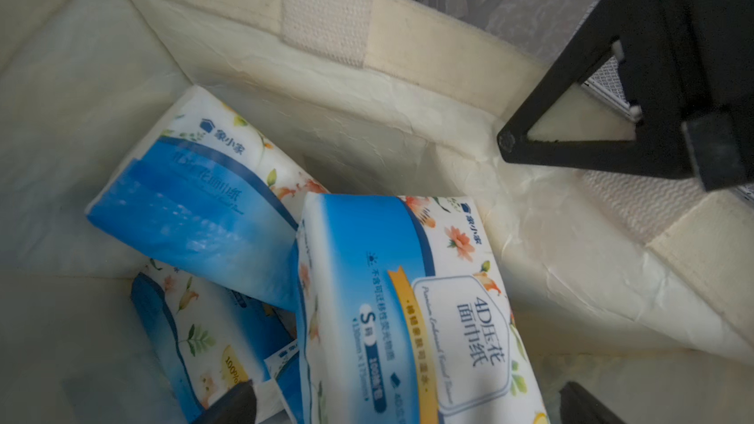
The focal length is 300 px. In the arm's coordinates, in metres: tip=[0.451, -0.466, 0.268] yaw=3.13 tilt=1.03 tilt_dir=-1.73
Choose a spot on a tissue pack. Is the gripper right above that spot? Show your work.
Tissue pack: pixel (202, 196)
Spot straight below the gripper: (408, 400)
Error right in the picture ~ -0.093 m
Error up in the picture ~ 0.079 m
Picture right, in the arm's axes = (cos(yaw), sin(yaw)) = (cos(3.13), sin(3.13)) = (-1.000, 0.012)
Picture up, in the arm's axes = (-sin(yaw), cos(yaw)) = (-0.012, -1.000)
Move = error right * picture right + error up * picture up = -0.093 * (-1.000, 0.012) + 0.079 * (-0.012, -1.000) = (0.092, -0.080) m
Goal = tip + move = (0.451, -0.466) + (0.092, -0.080) = (0.543, -0.546) m
Distance to move = sqrt(0.092**2 + (-0.080)**2) = 0.122 m
Lined up (within 0.02 m)? 0.122 >= 0.02, so no
